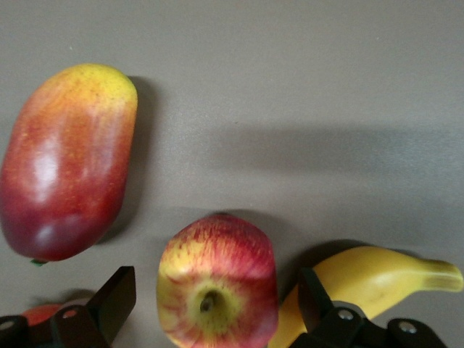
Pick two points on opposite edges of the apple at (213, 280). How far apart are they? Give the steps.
Actual size: about 5.7 cm
Edge pixels: (157, 280), (275, 280)
Size in the image = 275 - 157 = 118 px
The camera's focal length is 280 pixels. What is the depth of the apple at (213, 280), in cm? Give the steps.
Distance from the camera = focal length * actual size / size in the image = 280 * 5.7 / 118 = 13.5 cm
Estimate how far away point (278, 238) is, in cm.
19.1
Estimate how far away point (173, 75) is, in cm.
18.5
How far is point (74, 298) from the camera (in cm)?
20.6
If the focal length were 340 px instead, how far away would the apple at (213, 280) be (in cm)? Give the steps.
Distance from the camera = focal length * actual size / size in the image = 340 * 5.7 / 118 = 16.4 cm
